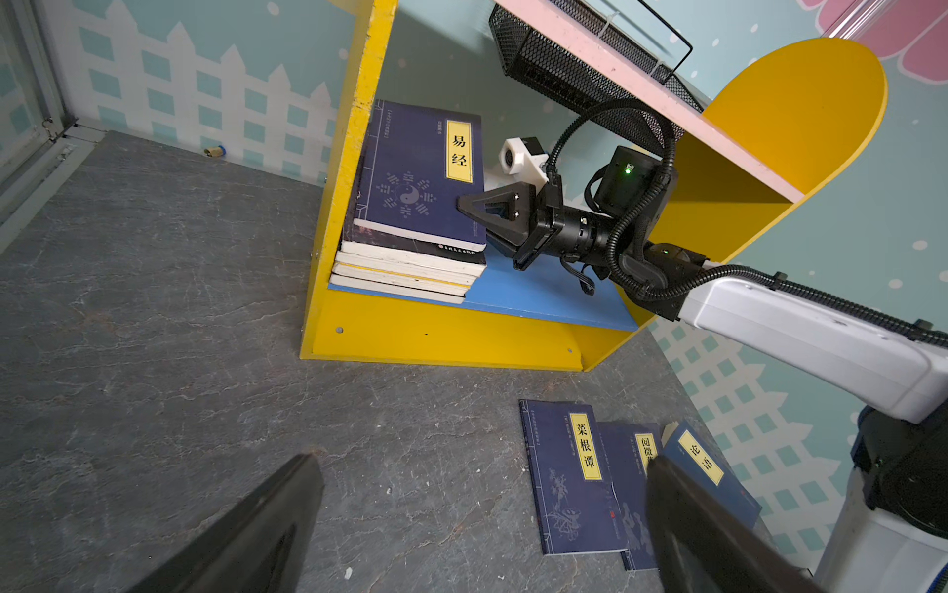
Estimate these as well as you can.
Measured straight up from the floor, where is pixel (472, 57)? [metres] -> 0.285 metres.
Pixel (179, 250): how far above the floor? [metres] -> 0.000 metres.
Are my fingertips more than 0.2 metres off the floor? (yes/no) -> Yes.
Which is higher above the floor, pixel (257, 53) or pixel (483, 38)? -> Pixel (483, 38).
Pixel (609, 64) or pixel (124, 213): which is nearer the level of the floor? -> Pixel (124, 213).
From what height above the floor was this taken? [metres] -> 0.411 metres.
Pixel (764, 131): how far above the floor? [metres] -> 0.434 metres.
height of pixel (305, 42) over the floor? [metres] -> 0.198 metres.
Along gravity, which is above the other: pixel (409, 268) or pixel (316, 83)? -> Pixel (409, 268).
